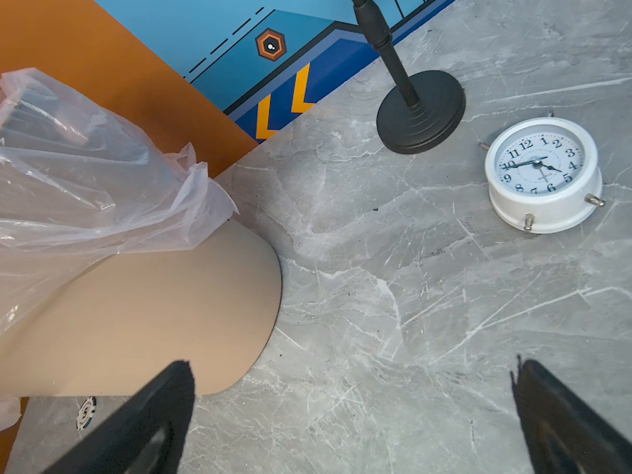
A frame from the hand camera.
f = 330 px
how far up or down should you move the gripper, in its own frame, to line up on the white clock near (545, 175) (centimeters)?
The gripper should go 2.3cm down.
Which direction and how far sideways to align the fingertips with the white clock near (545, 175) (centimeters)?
From here, 16.0cm to the right.
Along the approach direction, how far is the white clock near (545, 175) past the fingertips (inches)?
7.1in in the pointing direction.
